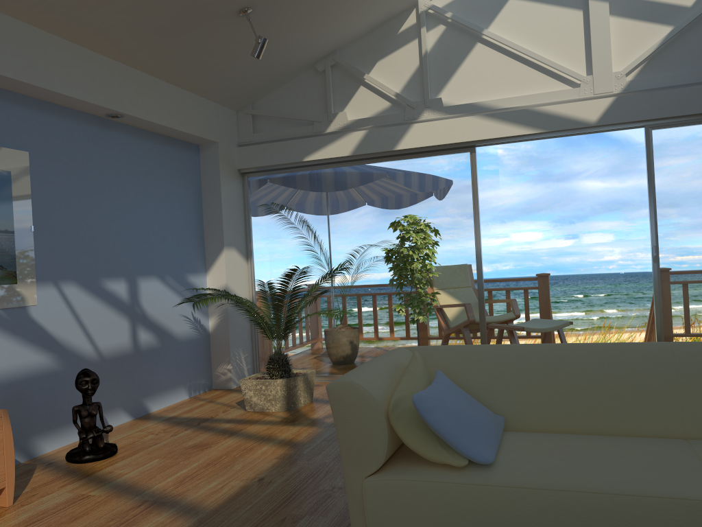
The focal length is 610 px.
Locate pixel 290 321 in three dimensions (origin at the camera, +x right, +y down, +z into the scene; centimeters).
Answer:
(-46, 44, 458)

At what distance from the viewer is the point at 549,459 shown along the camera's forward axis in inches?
80.5

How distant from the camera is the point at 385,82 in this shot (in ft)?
17.4

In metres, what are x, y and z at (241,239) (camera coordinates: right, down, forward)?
(-1.03, -0.23, 5.71)

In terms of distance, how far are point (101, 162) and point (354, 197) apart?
2.13 metres

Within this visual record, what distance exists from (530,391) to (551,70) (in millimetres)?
3223

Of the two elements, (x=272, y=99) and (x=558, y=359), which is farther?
(x=272, y=99)

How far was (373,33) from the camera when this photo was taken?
5331mm

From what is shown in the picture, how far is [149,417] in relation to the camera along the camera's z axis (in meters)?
4.52

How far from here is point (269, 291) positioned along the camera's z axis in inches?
197

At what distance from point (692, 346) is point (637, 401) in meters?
0.34

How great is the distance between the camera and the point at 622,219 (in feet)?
35.1

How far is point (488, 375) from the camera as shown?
8.53 ft

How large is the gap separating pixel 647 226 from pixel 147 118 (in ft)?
29.4

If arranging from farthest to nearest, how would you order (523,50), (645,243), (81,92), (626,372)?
(645,243) → (523,50) → (81,92) → (626,372)

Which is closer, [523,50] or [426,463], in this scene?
[426,463]

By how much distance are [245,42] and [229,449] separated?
9.84 feet

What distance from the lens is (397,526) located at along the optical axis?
2.03m

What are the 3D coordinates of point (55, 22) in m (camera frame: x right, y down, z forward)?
(-1.76, -1.43, 3.62)

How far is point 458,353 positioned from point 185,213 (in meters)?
3.25

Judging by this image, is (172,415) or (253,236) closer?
(172,415)

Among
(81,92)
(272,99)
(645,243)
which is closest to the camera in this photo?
(81,92)

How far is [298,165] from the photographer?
5529mm
